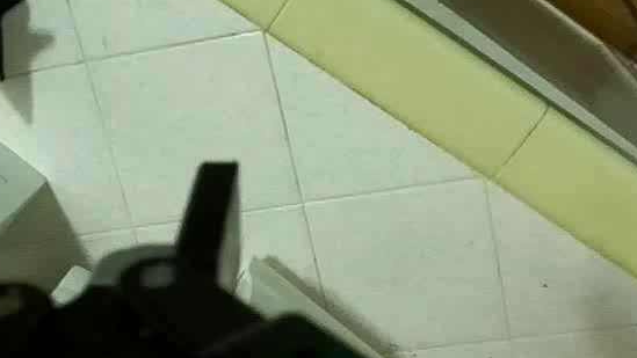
- How far does the spot at pixel 115,102 sit from the spot at pixel 411,145? [centimetres] Use a full sentence.
- The estimated distance from the spot at pixel 115,102 to the spot at pixel 411,145 is 17.9 cm.
- What is the true 3D distance from the spot at pixel 535,262 to the spot at pixel 75,20? [centimetres] Use a full sentence.
- The vector from the spot at pixel 535,262 to the spot at pixel 75,20 has a length of 30.9 cm.
- Given 89 cm, is the spot at pixel 411,145 nearer the camera than that? Yes or no?
- yes
- Find the distance between the spot at pixel 398,251 and the camera. [centimetres] Use a full sentence.
- The photo places the spot at pixel 398,251 at a depth of 52.7 cm.
- Find the depth of the spot at pixel 535,262. [centimetres] Tell me briefly.
- The depth of the spot at pixel 535,262 is 51.9 cm.
- What depth does the camera see the spot at pixel 393,67 at? [centimetres] Use a full sentence.
- From the viewpoint of this photo, the spot at pixel 393,67 is 47.9 cm away.
- What is the direct line distance between the spot at pixel 393,67 and the spot at pixel 352,74? [centimetres] Use a full sentence.
- distance from the spot at pixel 393,67 to the spot at pixel 352,74 is roughly 2.4 cm
- How far is the spot at pixel 115,102 from where the picture was taken? [centimetres] Use a full sentence.
- The camera is separated from the spot at pixel 115,102 by 50.9 cm.
